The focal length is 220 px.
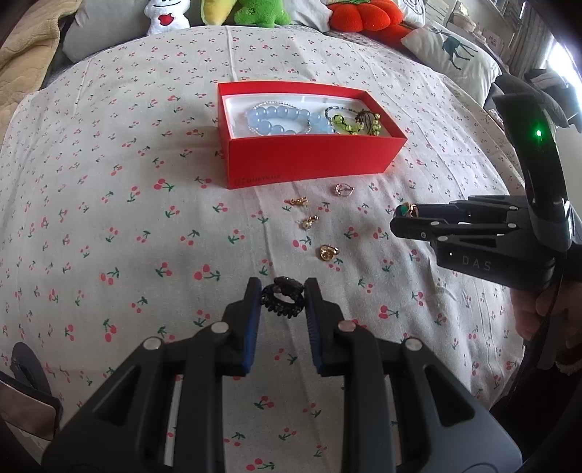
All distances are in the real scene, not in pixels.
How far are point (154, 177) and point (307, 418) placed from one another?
0.23 meters

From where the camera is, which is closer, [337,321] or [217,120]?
[337,321]

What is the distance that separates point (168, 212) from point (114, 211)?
55mm

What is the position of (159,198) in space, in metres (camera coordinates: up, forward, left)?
(0.026, 0.167, 0.102)

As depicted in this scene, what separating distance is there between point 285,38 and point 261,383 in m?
0.52

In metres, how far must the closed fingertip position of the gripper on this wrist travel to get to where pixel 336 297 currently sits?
0.05

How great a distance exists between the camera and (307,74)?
1.005ft

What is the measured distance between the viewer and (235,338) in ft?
0.24

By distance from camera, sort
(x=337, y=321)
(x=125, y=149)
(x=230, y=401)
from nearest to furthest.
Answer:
(x=337, y=321) < (x=230, y=401) < (x=125, y=149)

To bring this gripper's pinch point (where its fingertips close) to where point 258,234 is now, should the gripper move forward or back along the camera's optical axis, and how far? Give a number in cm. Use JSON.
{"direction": "forward", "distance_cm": 4.2}

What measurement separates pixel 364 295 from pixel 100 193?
25.2 centimetres

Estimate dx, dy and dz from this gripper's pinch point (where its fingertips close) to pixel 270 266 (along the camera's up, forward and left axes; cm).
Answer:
(0.8, 3.3, 0.8)

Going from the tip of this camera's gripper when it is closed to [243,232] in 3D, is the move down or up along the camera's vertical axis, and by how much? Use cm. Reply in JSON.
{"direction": "up", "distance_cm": 3.2}

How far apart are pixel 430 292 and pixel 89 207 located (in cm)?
32.4

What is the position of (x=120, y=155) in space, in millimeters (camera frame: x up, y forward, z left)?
(78, 183, 169)

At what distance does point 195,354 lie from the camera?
61mm

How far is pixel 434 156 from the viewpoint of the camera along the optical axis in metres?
0.28

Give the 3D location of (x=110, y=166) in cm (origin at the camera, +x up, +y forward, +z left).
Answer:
(6.5, 17.4, 17.6)

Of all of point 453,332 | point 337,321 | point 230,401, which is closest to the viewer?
point 337,321

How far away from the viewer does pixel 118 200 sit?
15.9 centimetres

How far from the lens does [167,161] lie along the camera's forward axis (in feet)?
0.61

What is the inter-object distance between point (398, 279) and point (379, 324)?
4.5cm

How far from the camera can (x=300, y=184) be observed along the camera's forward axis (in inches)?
8.19

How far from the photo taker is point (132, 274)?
0.454ft

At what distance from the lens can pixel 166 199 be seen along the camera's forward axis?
168mm

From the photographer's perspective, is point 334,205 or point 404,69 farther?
point 404,69

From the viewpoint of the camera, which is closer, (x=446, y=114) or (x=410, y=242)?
(x=410, y=242)
